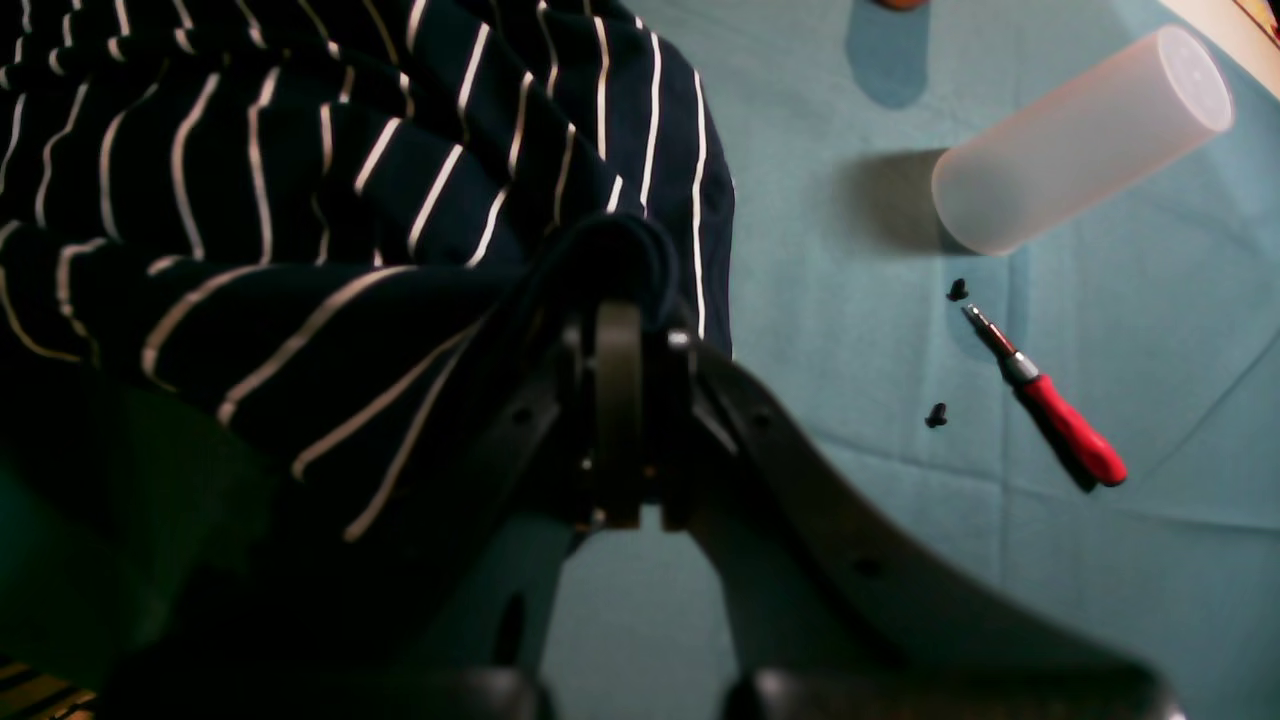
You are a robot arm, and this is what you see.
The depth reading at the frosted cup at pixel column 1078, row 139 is 30cm.
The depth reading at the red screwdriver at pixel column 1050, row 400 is 36cm.
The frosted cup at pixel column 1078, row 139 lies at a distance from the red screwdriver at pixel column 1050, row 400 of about 16cm.
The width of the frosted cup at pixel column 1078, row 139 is 7cm.
